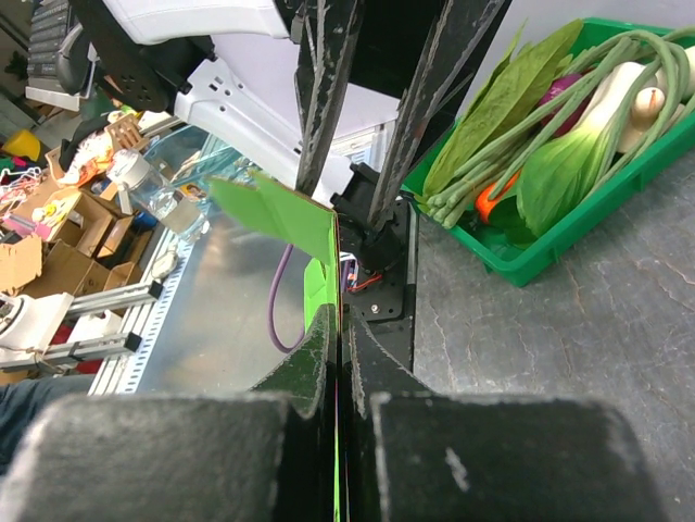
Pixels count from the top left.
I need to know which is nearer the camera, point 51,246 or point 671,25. Point 671,25
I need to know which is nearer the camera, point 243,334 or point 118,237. Point 243,334
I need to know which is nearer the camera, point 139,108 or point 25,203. Point 139,108
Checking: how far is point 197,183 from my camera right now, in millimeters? 859 mm
